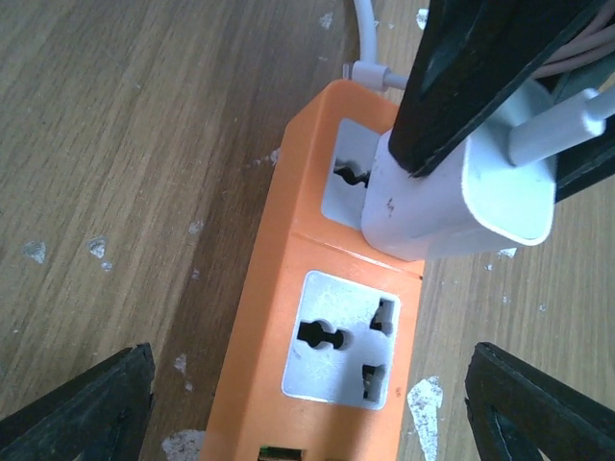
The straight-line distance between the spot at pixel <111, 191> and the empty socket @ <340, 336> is 0.082 m.
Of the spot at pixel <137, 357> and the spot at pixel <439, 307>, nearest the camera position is the spot at pixel <137, 357>.
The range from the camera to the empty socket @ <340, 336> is 0.110 m.
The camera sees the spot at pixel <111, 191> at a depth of 0.115 m.
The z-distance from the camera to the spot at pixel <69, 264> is 0.107 m.
